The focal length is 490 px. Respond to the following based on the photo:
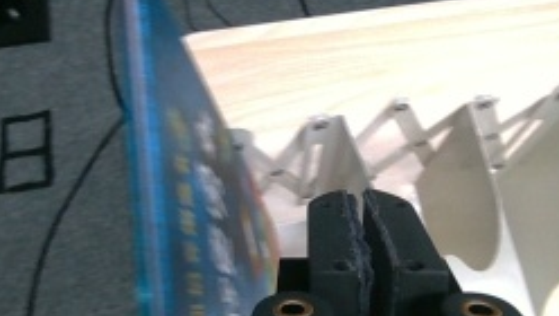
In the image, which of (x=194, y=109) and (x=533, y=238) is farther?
(x=533, y=238)

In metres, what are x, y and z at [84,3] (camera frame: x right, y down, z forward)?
(-0.538, -0.425, 1.432)

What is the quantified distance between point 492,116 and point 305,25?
259 millimetres

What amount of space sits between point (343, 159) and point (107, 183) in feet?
3.183

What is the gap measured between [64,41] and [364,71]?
3.630 feet

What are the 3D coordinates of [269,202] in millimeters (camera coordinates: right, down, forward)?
(-8, 38, 420)

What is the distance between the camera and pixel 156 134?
13.6 cm

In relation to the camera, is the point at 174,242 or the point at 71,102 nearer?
the point at 174,242

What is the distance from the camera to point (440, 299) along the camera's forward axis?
7.6 centimetres

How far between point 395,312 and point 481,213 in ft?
0.815

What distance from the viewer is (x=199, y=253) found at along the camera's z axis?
0.152m

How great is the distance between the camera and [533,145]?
14.82 inches

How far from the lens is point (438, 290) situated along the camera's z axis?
7.6 cm

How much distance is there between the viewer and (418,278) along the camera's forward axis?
0.248 ft

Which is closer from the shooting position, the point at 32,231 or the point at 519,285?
the point at 519,285

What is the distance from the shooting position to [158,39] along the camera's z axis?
15.6 cm

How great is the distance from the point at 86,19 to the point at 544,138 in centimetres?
132.2

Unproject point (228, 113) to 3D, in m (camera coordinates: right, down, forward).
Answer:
(-0.048, -0.042, 0.483)

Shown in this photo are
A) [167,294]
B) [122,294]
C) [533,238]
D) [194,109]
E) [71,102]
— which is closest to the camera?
[167,294]

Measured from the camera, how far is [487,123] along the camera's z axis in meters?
0.341

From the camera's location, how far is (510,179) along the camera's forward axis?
0.416 meters

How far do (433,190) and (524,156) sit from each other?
85 mm

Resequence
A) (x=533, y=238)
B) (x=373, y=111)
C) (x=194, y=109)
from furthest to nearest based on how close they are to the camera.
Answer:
(x=373, y=111) > (x=533, y=238) > (x=194, y=109)
